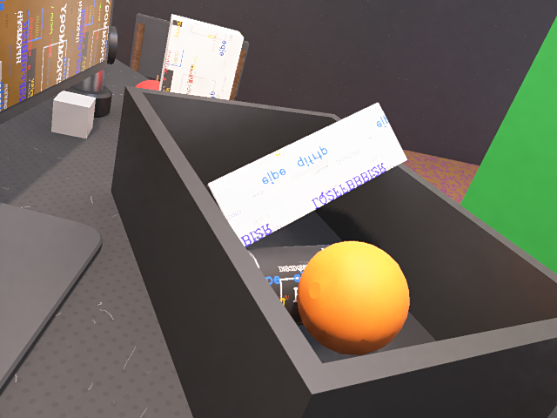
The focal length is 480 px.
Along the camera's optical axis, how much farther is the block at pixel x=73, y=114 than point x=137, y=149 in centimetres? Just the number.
17.4
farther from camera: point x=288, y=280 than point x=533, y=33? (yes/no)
No
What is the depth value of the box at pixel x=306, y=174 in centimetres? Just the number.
39.2
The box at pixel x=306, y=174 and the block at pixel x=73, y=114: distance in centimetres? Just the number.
36.8
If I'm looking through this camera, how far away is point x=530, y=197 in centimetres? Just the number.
178.3
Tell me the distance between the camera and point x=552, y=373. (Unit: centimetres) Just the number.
32.1
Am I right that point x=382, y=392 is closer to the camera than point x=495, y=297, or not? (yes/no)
Yes
